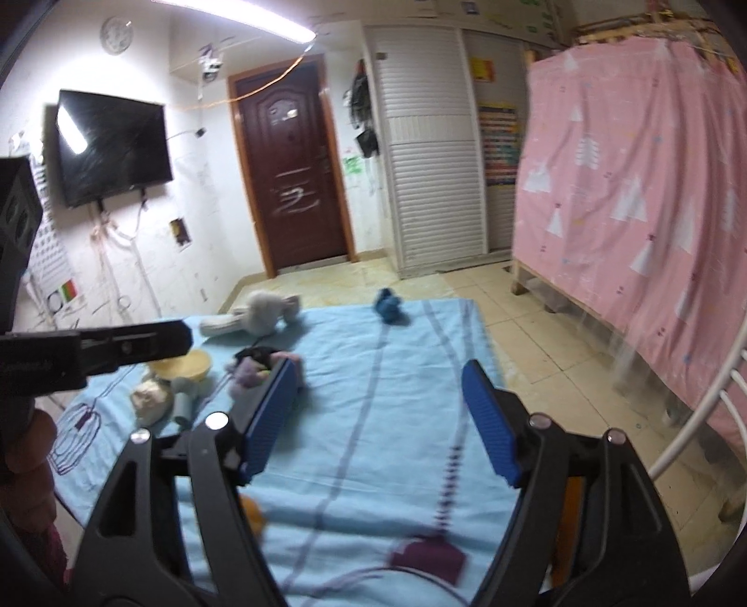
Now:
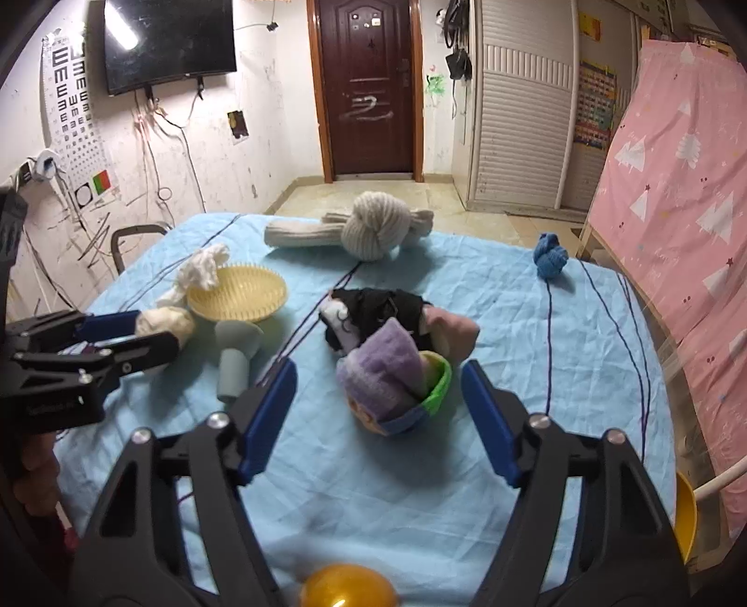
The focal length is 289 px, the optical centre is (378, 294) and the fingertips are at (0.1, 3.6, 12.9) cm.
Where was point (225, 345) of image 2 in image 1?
[176, 391]
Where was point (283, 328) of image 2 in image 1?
[212, 383]
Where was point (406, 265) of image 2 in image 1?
[288, 334]
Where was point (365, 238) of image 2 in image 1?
[255, 321]
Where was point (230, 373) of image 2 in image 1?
[180, 405]
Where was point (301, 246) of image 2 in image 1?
[222, 333]
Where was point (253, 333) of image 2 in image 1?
[191, 384]
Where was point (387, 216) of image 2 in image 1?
[264, 305]
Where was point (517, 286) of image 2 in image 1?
[360, 332]
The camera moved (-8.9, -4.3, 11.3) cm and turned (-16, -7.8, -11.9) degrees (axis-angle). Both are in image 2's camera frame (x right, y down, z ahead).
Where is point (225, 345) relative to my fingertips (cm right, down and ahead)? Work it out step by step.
Match in image 1: (176, 391)
Lens distortion: too large to triangulate
Estimated depth ≈ 15.7 cm
Right of the camera ≈ -9.4 cm
Down from the camera ≈ 3.1 cm
Offset = (right, down, depth) - fingertips = (-9.4, 3.1, 15.7) - (0.1, 3.6, 12.9) = (-9.5, -0.5, 2.8) cm
Between the fingers? no
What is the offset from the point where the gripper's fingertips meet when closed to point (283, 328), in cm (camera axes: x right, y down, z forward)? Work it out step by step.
Match in image 1: (212, 383)
Lens distortion: too large to triangulate
Estimated depth ≈ 19.7 cm
Right of the camera ≈ -6.8 cm
Down from the camera ≈ 2.5 cm
Offset = (right, down, depth) - fingertips = (-6.8, 2.5, 19.7) - (0.1, 3.6, 12.9) = (-6.9, -1.1, 6.8) cm
Between the fingers? no
